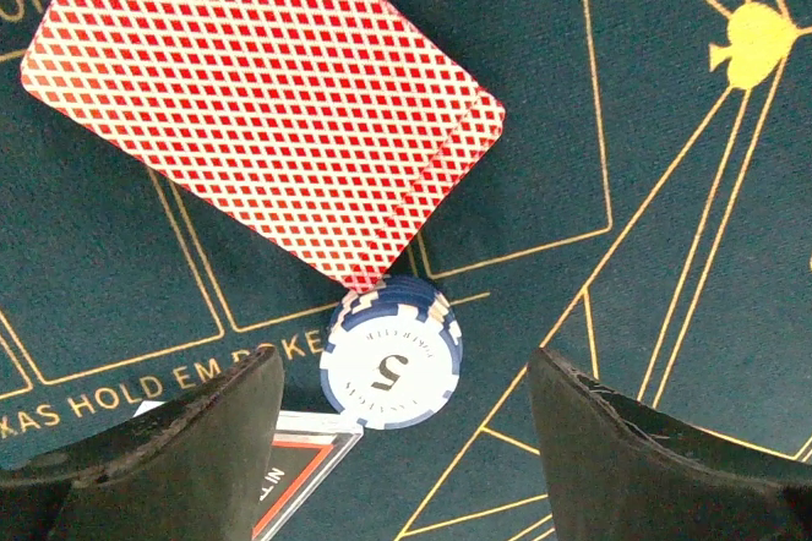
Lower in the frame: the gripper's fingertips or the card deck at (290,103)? the gripper's fingertips
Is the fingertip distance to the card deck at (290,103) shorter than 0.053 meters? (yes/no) no
